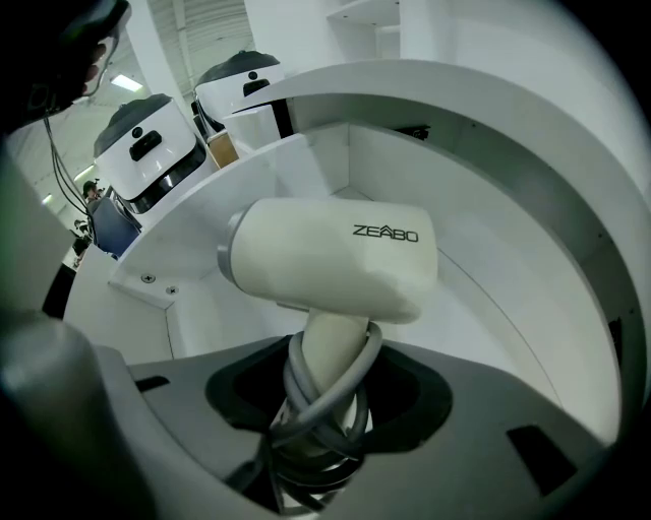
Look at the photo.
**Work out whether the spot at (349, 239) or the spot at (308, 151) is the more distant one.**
The spot at (308, 151).

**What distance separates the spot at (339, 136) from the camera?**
Approximately 13.1 cm.

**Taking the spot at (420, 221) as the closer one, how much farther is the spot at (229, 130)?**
Approximately 20.4 cm.

